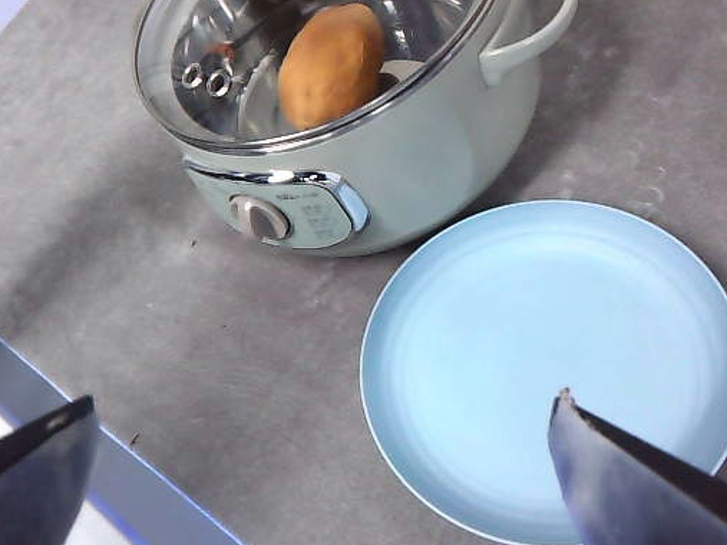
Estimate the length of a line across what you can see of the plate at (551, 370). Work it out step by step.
Physical span ≈ 20.0 cm
Edges: (386, 459), (715, 275)
Span in pixels = √((715 − 386)² + (459 − 275)²) = 377 px
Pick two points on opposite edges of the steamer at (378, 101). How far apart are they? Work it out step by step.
Physical span ≈ 24.4 cm
Edges: (144, 101), (537, 101)
Span in pixels = 537 − 144 = 393 px
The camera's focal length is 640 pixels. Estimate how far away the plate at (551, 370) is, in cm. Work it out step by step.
Distance from the camera = focal length × physical span / span in pixels = 640 × 20.0 / 377 = 34.0 cm
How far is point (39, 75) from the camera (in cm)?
72.3
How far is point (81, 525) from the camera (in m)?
0.518
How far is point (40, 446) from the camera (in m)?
0.105
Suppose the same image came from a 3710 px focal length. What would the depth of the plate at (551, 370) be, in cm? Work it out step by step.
Distance from the camera = focal length × physical span / span in pixels = 3710 × 20.0 / 377 = 196.8 cm
